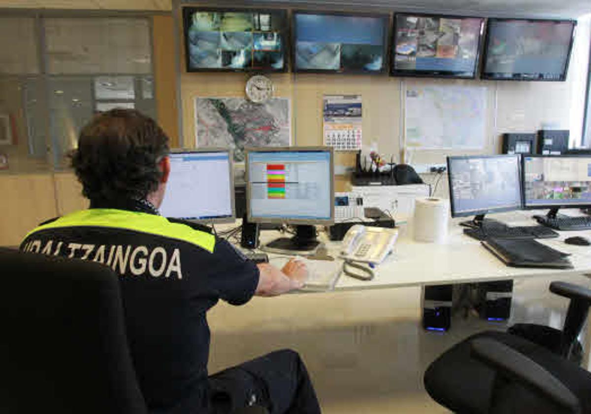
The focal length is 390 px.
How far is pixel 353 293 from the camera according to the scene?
3008mm

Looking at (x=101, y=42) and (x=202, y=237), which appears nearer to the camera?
(x=202, y=237)

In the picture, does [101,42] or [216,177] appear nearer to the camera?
[216,177]

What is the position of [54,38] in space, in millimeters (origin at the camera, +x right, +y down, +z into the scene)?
(-2503, -1750, 4027)

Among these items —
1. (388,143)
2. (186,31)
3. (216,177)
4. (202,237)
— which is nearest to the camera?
(202,237)

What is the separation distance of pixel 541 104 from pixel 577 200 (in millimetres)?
2788

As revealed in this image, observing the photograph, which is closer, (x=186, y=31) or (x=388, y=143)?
(x=186, y=31)

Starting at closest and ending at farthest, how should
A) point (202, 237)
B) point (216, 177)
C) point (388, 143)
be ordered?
point (202, 237), point (216, 177), point (388, 143)

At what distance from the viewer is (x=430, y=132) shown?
4.35 m

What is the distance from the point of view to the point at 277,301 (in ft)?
9.49

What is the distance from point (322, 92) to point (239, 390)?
3478 millimetres

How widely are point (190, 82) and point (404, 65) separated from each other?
2.20m

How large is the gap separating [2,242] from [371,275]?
4361mm

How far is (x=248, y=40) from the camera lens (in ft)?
12.2

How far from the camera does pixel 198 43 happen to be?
370 cm

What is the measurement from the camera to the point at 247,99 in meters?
4.01

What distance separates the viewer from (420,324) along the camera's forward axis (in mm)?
2512

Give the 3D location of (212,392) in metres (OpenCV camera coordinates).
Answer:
(-0.24, 0.53, 1.11)

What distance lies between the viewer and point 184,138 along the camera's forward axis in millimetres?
4012

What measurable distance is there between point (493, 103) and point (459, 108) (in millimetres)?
428

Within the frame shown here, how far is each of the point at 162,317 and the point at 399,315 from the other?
2146mm

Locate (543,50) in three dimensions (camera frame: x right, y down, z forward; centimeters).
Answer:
(265, -167, 413)

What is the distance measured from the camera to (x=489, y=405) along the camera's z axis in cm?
105
